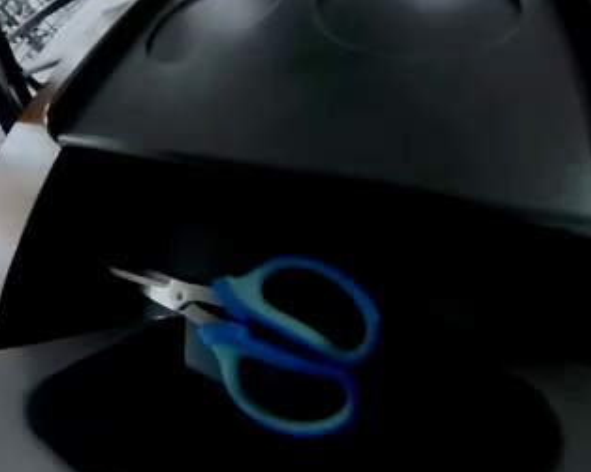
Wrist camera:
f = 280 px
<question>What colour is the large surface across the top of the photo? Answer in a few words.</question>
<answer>Black or dark grey</answer>
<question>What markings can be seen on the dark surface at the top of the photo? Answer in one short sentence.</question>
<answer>It has rounded, curved outlines on it.</answer>
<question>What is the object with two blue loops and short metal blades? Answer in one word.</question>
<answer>Scissors</answer>
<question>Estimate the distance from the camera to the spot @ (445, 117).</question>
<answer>73 millimetres</answer>
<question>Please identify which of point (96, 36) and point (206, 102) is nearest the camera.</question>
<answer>point (206, 102)</answer>
